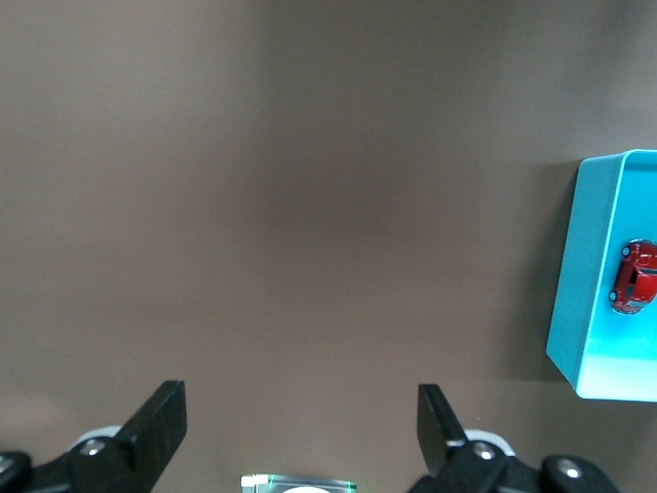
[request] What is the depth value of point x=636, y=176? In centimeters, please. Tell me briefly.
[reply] In camera coordinates, point x=636, y=176 has a depth of 48.7 cm.
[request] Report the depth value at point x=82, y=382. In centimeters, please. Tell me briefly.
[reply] Looking through the camera, point x=82, y=382 is about 58.9 cm away.
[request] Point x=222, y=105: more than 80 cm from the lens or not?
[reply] No
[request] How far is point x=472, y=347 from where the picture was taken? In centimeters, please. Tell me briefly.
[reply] The distance from the camera to point x=472, y=347 is 57.0 cm.
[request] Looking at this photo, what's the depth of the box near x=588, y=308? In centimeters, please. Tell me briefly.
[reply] The camera is separated from the box near x=588, y=308 by 45.2 cm.
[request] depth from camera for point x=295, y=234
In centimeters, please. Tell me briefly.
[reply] The range from the camera to point x=295, y=234 is 53.4 cm.
